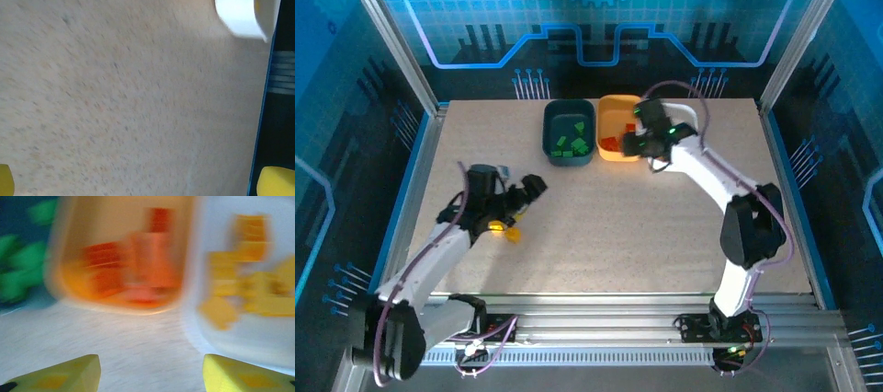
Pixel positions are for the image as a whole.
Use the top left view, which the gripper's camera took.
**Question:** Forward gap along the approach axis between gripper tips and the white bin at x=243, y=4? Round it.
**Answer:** Approximately 31 centimeters.

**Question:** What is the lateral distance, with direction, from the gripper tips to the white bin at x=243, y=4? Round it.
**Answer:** Right: 16 centimeters.

